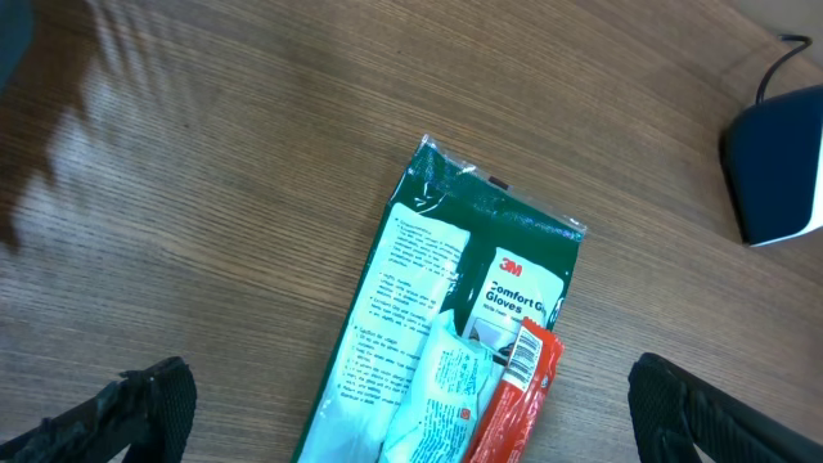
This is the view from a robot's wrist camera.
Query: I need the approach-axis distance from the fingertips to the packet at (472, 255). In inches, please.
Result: 6.2 inches
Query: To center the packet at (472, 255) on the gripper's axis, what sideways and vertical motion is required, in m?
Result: right: 0.038 metres, then down: 0.055 metres
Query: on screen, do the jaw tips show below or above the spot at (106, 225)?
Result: below
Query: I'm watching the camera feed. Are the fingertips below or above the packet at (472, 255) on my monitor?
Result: below
